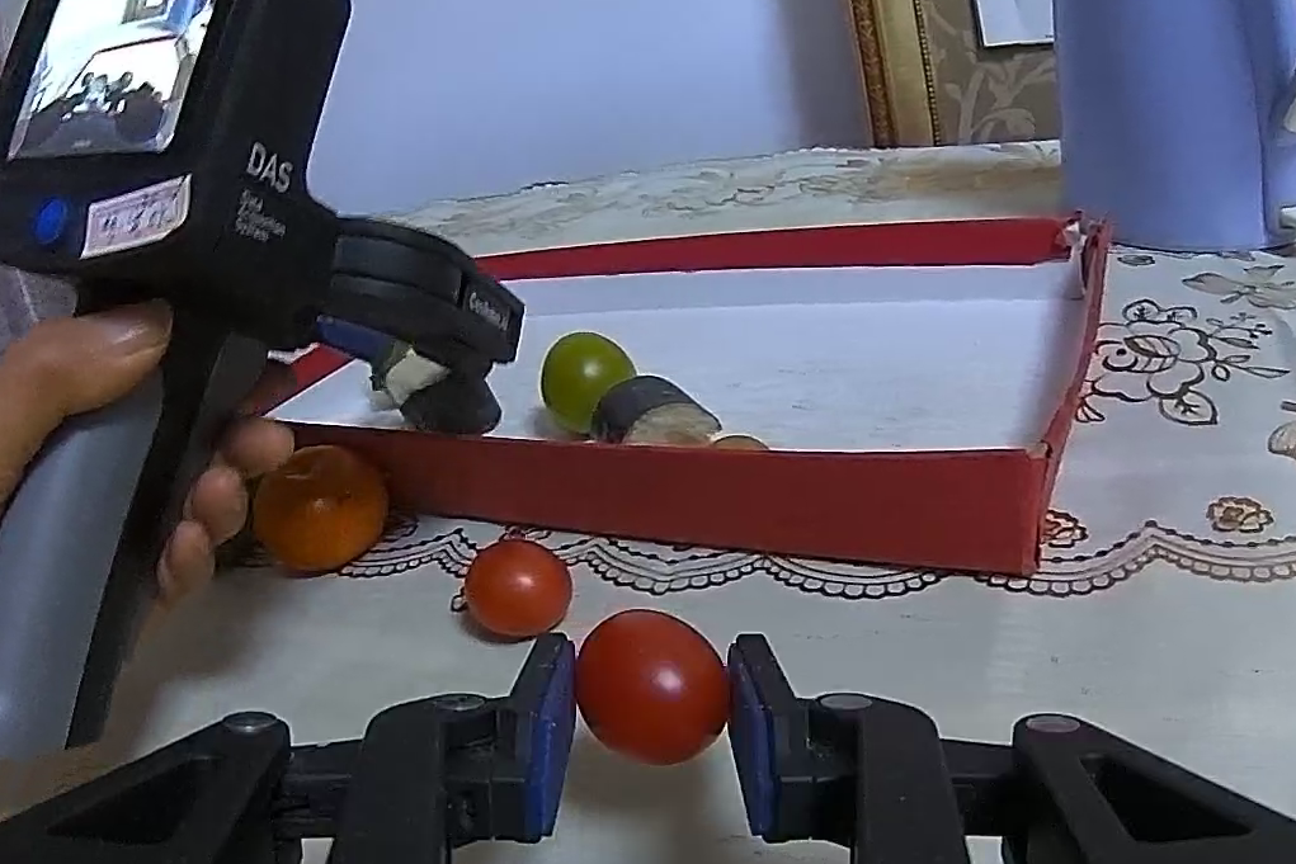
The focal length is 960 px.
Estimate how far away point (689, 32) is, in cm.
102.7
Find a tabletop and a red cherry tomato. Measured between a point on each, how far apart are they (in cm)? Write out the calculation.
Tabletop: at (1233, 678), depth ≈ 17.1 cm
Red cherry tomato: at (655, 687), depth ≈ 13.0 cm
Offset across the image ≈ 12.5 cm
Depth offset = 17.1 - 13.0 = 4.1 cm
Total distance = √(offset across the image² + depth offset²) = √(12.5² + 4.1²) = 13.2 cm
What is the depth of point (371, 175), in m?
1.172
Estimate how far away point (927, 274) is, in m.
0.387
